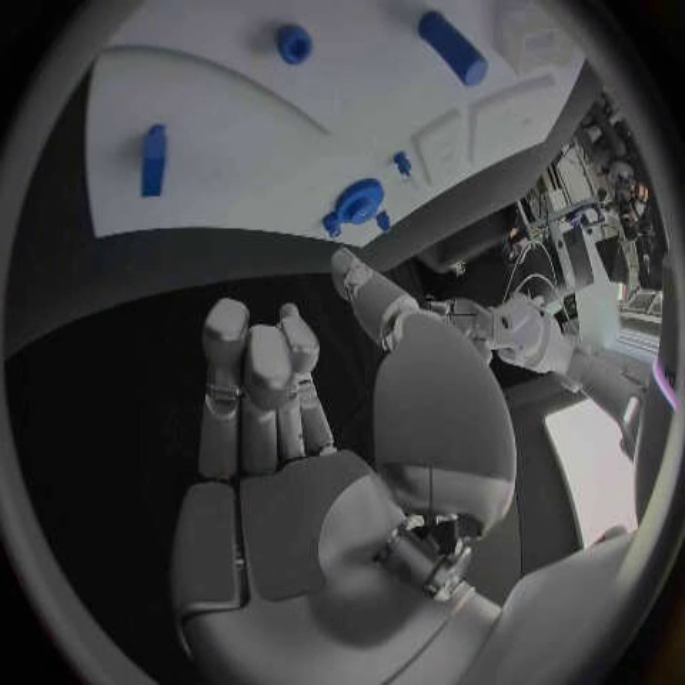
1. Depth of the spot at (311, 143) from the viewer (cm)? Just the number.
11
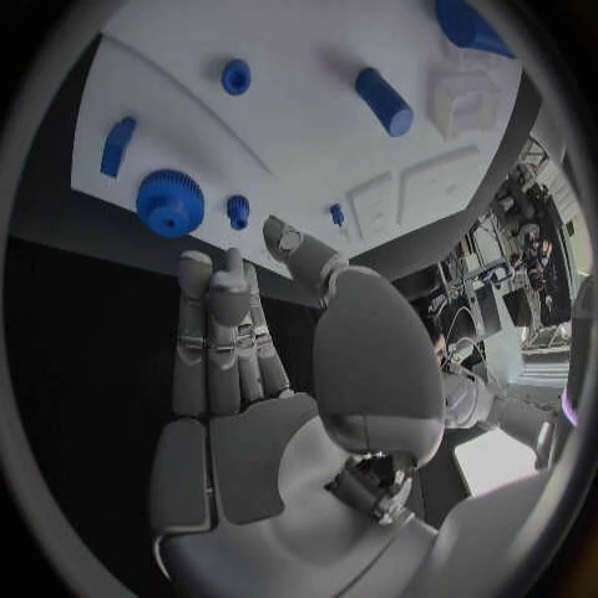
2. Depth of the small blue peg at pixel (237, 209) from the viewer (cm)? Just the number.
14
